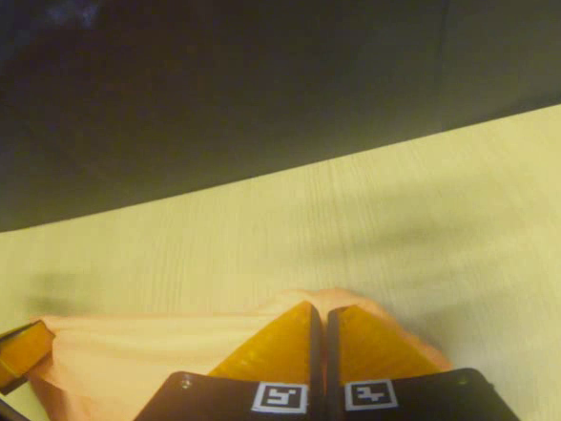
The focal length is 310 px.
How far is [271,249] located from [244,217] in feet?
0.141

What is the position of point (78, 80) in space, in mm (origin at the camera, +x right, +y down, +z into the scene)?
(-136, -87, 150)

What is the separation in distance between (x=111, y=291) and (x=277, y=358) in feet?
0.712

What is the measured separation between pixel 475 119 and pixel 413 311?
0.177 m

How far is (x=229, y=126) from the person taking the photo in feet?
0.643

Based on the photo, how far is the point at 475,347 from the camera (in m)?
0.137

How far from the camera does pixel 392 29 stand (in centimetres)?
13.1

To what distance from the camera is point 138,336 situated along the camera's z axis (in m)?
0.213

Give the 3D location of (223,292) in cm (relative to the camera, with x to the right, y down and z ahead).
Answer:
(-4.3, 6.9, 21.6)

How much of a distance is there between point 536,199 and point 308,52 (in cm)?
20.0

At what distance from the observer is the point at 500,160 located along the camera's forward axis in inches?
7.74

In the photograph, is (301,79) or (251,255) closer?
(301,79)

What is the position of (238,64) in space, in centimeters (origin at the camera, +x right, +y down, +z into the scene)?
(-2.6, -9.2, 15.3)

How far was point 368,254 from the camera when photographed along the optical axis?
0.648ft

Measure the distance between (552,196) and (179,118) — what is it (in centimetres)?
28.0

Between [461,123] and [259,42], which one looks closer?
[259,42]

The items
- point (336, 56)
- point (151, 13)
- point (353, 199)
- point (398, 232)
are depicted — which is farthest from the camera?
point (353, 199)

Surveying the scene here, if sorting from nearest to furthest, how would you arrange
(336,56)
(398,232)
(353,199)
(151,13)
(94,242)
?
(151,13)
(336,56)
(398,232)
(353,199)
(94,242)

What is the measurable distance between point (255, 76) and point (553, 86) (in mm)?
250

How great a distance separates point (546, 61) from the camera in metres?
0.136

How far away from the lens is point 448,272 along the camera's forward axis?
0.170 meters

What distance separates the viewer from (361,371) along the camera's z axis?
84mm
